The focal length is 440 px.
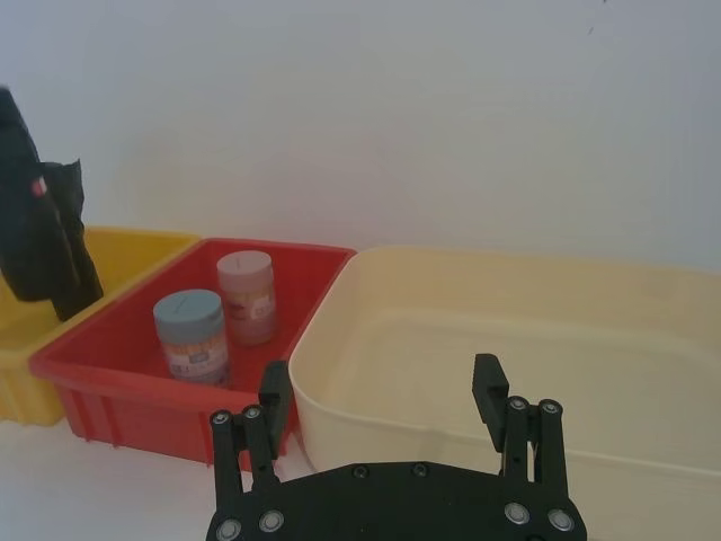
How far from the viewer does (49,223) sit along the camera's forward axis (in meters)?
0.343

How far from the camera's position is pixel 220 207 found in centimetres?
55.3

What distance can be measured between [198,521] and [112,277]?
0.361m

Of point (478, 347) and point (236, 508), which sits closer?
point (236, 508)

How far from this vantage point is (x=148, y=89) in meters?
0.509

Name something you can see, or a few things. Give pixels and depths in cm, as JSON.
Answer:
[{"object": "cream tub", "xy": [563, 339], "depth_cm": 43.3}]

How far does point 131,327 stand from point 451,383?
277 mm

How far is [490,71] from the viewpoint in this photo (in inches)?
16.99

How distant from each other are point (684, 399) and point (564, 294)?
13.1 cm

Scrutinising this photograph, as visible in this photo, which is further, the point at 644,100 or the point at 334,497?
the point at 644,100

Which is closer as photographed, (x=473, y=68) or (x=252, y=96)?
(x=473, y=68)

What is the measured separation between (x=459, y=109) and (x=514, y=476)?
40.1 cm

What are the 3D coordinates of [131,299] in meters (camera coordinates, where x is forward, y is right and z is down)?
(0.375, -0.197, 0.024)

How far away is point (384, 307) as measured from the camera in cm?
46.6

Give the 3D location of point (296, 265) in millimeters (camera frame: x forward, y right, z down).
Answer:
(473, -70, -6)

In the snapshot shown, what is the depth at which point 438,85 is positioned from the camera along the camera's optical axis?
44.6 cm

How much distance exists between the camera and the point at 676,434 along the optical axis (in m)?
0.330

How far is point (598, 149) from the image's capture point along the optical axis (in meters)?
0.441
